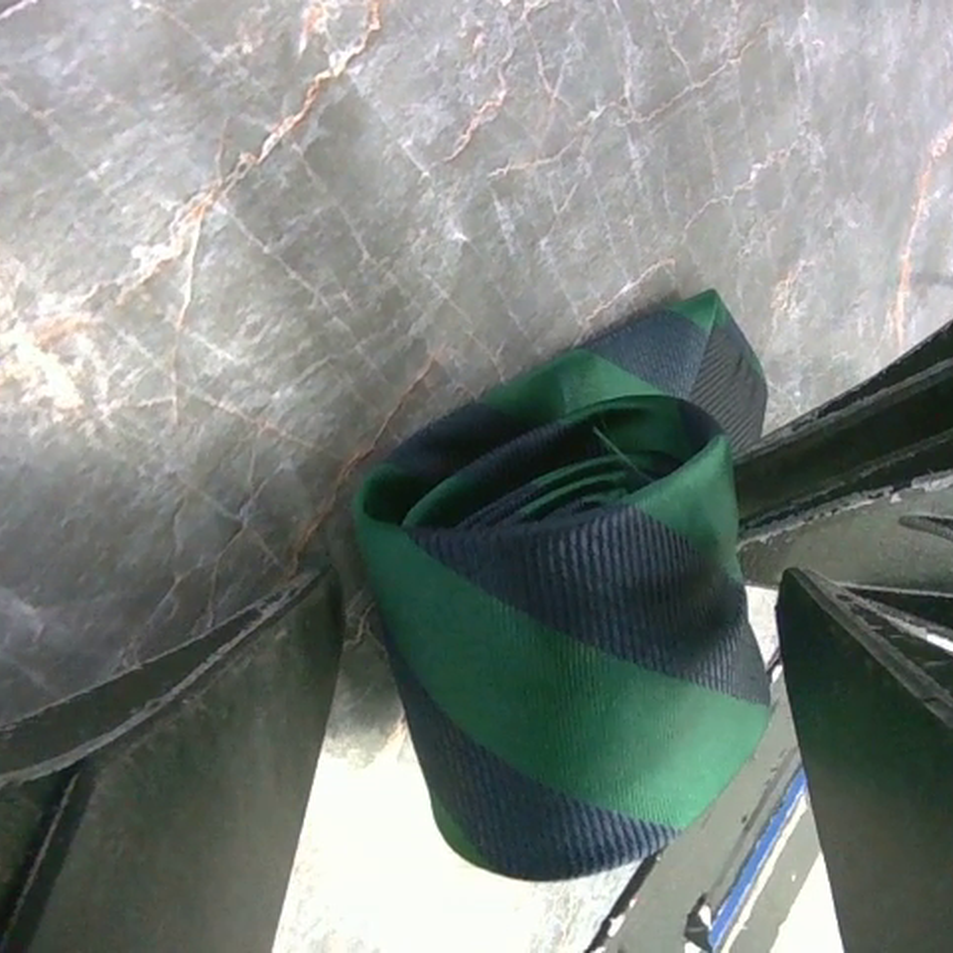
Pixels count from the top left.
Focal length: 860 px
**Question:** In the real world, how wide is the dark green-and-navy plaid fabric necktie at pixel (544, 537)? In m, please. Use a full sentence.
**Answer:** The dark green-and-navy plaid fabric necktie at pixel (544, 537) is roughly 0.059 m across.

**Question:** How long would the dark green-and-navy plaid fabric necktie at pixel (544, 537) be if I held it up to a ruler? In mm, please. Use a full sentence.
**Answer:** The true length of the dark green-and-navy plaid fabric necktie at pixel (544, 537), not its pixel size, is 95 mm.

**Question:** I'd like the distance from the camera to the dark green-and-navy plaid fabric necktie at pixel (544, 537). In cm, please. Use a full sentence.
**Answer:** The distance from the camera to the dark green-and-navy plaid fabric necktie at pixel (544, 537) is 11.9 cm.

